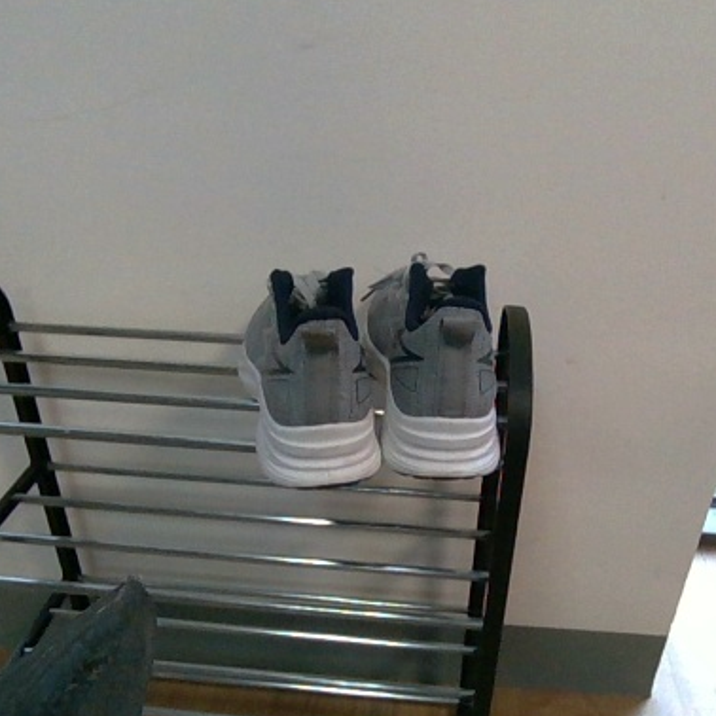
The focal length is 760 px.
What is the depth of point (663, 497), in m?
0.737
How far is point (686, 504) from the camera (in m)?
0.739
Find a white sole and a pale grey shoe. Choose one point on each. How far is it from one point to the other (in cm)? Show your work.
White sole: at (298, 455), depth ≈ 49.9 cm
Pale grey shoe: at (429, 341), depth ≈ 46.8 cm
Offset across the image ≈ 11.0 cm
Depth offset = 49.9 - 46.8 = 3.1 cm
Distance = sqrt(offset across the image^2 + depth offset^2) = sqrt(11.0^2 + 3.1^2) = 11.4 cm
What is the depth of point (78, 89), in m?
0.590
